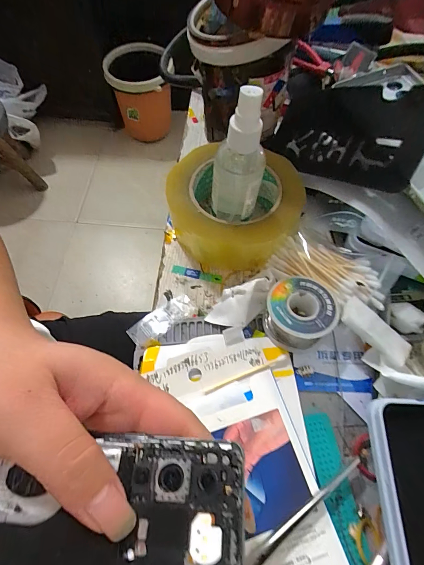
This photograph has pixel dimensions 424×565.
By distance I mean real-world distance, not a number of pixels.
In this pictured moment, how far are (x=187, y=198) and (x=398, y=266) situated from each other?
7.30 inches

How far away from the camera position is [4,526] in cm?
13.0

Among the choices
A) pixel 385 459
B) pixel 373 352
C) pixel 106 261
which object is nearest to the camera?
pixel 385 459

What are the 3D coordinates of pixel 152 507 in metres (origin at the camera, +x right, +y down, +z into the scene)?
(-0.025, 0.094, 0.127)

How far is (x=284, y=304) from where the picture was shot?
237 mm

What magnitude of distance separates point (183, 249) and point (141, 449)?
0.194 m

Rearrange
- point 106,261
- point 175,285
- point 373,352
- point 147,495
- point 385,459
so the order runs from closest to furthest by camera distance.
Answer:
point 147,495 → point 385,459 → point 373,352 → point 175,285 → point 106,261

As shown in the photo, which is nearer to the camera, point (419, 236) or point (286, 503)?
point (286, 503)

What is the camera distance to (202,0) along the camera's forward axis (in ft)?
0.918

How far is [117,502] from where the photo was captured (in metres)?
0.122

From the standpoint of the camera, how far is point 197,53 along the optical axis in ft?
0.851

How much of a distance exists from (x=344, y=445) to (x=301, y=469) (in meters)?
0.040

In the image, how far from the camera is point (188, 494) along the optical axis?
0.128 metres

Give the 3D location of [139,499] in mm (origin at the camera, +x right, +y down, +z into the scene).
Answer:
(-31, 92, 129)

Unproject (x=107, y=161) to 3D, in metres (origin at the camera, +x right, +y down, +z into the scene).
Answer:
(-0.456, -0.533, 1.331)

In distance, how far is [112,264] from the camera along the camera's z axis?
1.218m

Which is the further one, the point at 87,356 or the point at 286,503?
the point at 286,503

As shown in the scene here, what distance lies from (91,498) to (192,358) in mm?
123

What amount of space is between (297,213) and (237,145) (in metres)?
0.087

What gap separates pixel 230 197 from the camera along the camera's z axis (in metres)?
0.253

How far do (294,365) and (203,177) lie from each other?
0.194m

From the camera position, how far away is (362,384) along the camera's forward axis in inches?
9.36

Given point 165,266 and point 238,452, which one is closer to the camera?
point 238,452
